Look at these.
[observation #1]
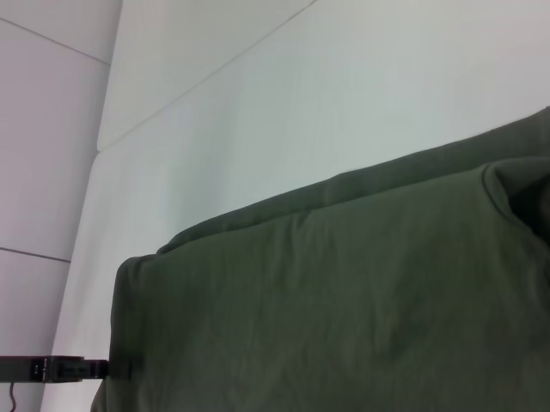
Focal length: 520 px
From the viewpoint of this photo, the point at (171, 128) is 70.2 centimeters away.
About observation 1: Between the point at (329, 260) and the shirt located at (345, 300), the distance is 3.5 centimeters.
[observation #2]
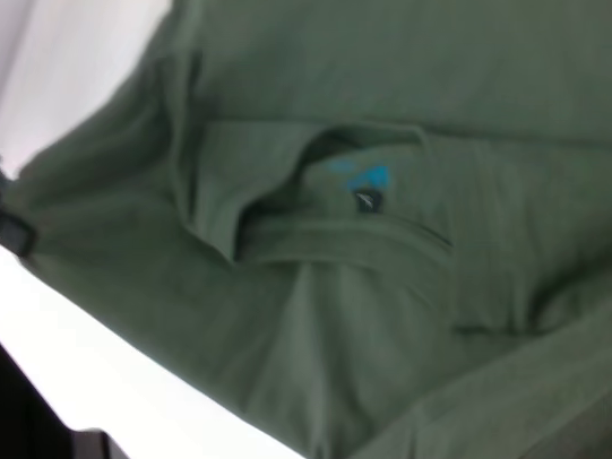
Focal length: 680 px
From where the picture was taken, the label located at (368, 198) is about 37.6 centimeters away.
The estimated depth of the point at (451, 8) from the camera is 36.5 centimeters.
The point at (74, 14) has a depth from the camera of 73.6 centimeters.
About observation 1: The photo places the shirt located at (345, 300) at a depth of 35.9 centimeters.
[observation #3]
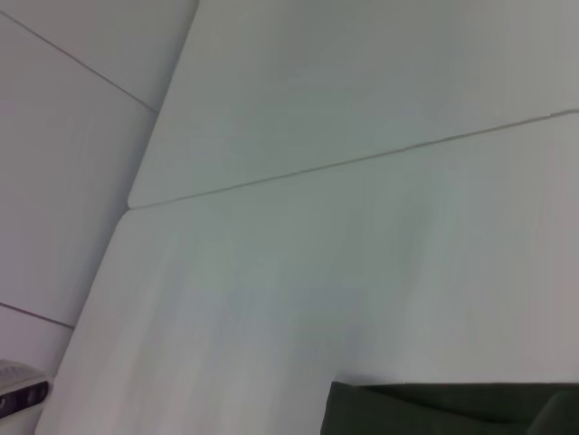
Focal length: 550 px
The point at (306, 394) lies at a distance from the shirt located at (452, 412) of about 13.5 centimeters.
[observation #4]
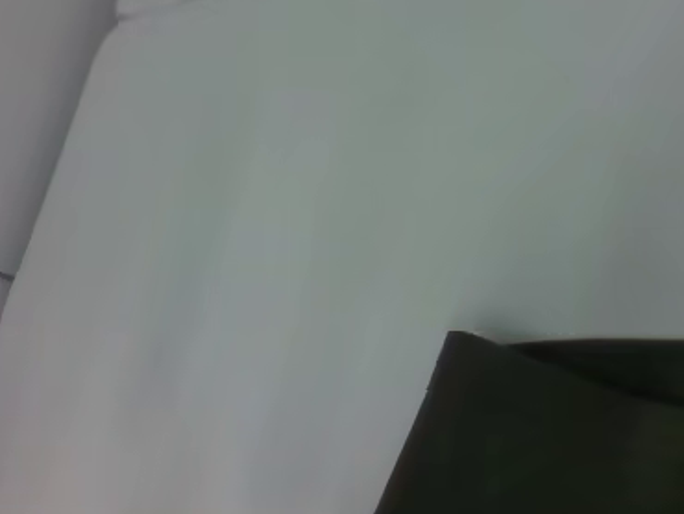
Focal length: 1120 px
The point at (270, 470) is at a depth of 49.1 centimeters.
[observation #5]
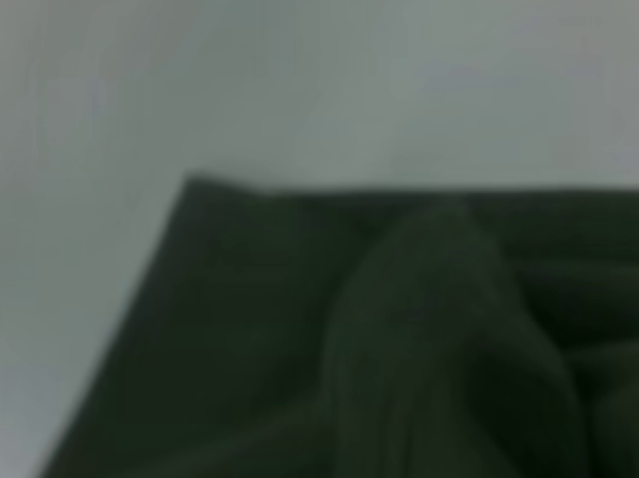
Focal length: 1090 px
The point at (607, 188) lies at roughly 32.3 centimeters from the camera.
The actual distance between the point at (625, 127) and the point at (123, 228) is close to 17.3 centimeters.
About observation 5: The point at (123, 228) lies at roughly 39.1 centimeters from the camera.
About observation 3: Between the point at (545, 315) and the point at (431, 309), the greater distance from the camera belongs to the point at (431, 309).
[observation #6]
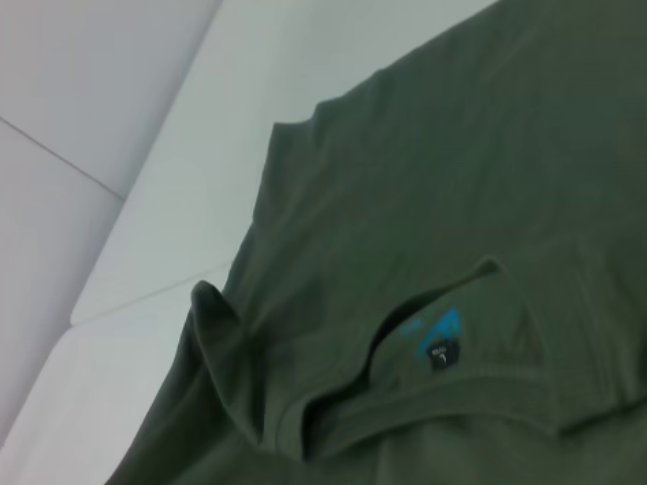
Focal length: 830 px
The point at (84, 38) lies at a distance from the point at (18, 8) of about 8.4 centimeters.
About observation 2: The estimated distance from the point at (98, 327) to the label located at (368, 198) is 28.1 centimeters.
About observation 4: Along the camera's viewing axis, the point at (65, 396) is 66.6 centimeters out.
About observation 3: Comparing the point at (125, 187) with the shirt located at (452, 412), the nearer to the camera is the shirt located at (452, 412).
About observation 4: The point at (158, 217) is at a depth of 65.3 centimeters.
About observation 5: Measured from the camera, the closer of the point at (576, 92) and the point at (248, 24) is the point at (576, 92).
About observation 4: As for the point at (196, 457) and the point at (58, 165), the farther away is the point at (58, 165).
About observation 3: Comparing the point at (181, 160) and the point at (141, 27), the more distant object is the point at (141, 27).
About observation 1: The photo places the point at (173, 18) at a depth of 80.0 centimeters.
